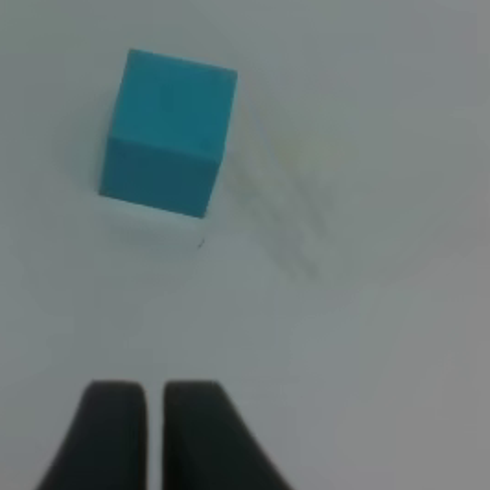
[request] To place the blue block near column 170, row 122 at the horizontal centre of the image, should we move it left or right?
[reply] right
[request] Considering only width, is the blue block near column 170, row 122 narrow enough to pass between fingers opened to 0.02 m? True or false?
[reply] False
